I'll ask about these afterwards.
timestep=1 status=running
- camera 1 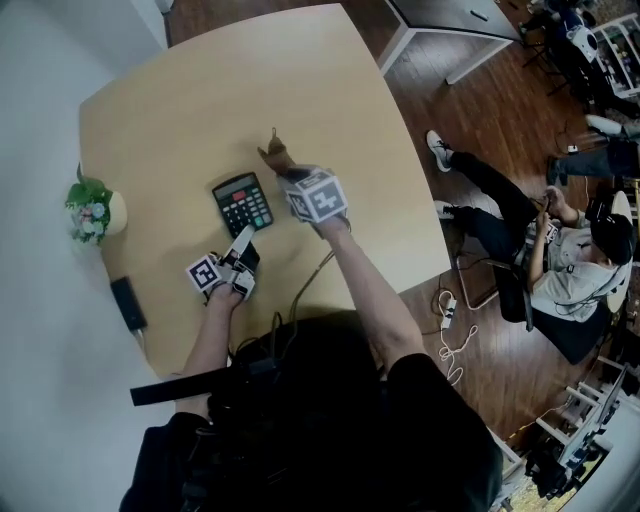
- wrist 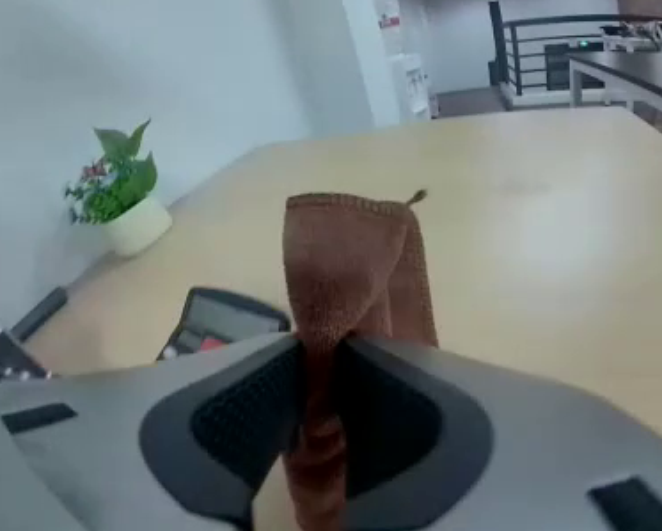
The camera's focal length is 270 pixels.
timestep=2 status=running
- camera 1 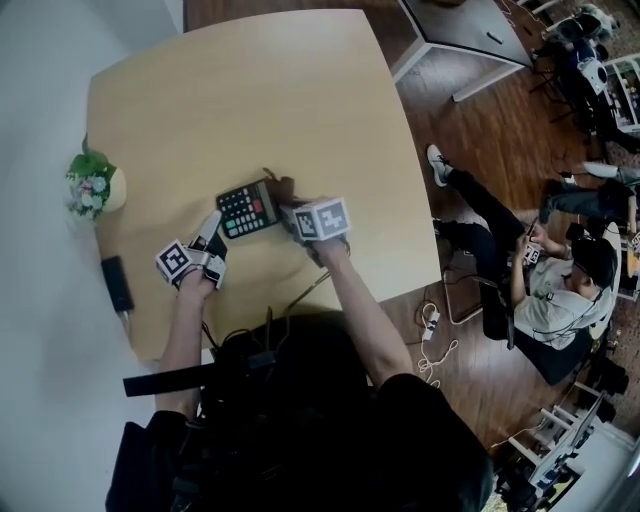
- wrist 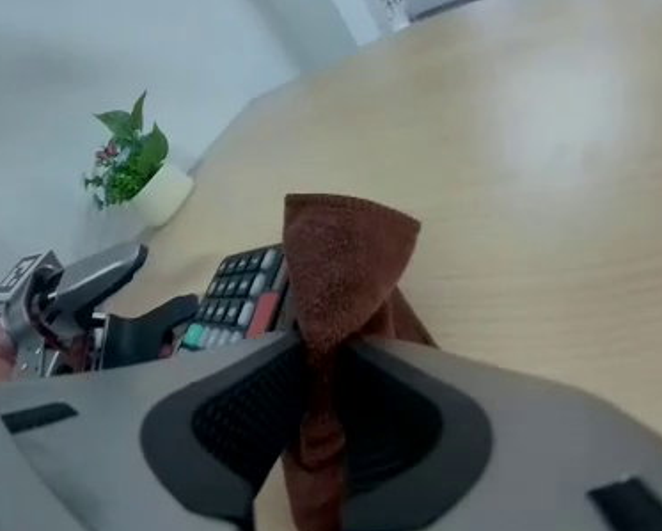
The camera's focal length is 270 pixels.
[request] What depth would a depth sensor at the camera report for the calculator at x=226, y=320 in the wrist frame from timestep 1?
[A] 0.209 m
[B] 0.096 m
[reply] A
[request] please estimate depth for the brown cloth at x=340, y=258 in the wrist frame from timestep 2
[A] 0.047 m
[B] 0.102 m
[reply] B
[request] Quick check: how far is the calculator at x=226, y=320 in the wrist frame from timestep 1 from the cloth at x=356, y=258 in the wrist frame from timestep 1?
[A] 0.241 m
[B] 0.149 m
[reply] B
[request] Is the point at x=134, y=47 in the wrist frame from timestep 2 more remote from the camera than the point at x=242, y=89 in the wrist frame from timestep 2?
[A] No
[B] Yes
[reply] A
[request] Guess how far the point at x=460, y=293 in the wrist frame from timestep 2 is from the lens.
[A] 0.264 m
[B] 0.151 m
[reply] B
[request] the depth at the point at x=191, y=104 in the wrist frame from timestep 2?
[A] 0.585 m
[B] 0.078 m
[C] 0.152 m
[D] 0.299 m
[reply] A
